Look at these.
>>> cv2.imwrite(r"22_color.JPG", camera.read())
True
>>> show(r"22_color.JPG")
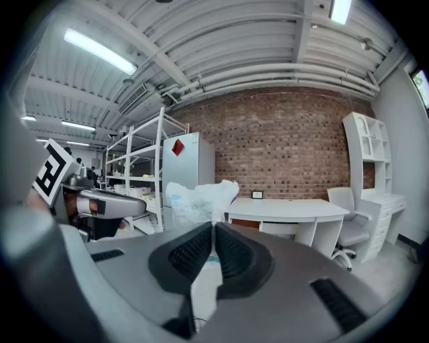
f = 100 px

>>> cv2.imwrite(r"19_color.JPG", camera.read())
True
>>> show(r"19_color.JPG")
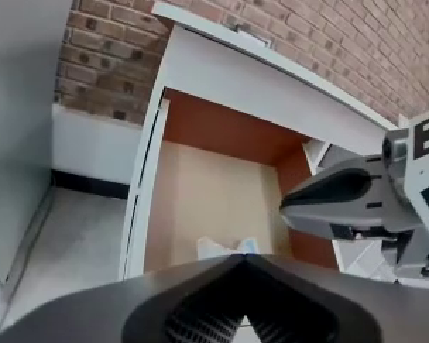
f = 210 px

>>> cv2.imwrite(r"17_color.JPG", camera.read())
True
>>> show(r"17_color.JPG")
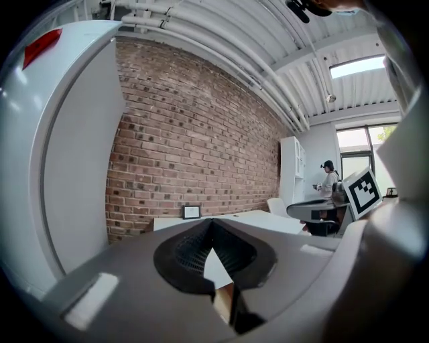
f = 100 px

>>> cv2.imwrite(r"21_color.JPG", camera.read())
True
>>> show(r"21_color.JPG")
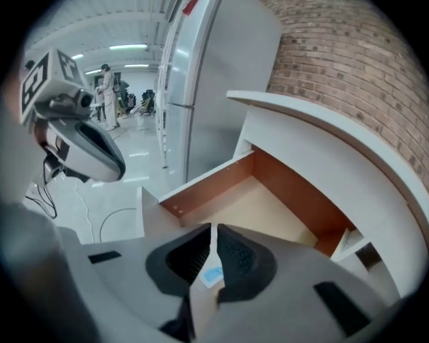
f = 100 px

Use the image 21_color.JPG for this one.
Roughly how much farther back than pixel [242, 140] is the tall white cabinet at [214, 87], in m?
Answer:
0.17
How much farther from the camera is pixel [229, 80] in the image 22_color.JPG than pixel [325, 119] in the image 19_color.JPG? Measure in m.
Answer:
0.96
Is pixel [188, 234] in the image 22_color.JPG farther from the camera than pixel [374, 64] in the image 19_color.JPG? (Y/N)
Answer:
N.
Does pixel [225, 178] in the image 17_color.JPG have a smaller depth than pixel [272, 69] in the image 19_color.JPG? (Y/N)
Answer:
N.
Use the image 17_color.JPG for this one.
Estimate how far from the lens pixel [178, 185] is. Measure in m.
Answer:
0.77
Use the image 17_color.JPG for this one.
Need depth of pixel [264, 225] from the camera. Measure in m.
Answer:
0.79
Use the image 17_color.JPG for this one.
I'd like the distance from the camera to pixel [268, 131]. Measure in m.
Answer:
1.56
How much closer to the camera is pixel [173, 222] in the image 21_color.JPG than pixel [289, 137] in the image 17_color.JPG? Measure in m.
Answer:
1.28
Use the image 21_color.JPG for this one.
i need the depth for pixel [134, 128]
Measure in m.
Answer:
1.98
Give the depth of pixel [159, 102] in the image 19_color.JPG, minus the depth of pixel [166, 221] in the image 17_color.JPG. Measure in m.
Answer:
-0.37
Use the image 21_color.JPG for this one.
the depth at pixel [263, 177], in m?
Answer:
0.29
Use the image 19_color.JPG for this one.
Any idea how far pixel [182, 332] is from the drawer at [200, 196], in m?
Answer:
0.31
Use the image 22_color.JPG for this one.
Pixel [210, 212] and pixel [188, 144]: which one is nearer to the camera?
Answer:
pixel [210, 212]
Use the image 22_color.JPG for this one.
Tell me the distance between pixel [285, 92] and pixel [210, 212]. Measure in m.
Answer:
2.13
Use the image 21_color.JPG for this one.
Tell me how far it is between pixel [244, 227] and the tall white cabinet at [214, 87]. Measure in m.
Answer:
0.59
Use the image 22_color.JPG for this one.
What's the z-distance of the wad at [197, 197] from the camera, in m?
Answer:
0.12
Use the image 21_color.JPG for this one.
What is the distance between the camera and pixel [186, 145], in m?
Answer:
0.54
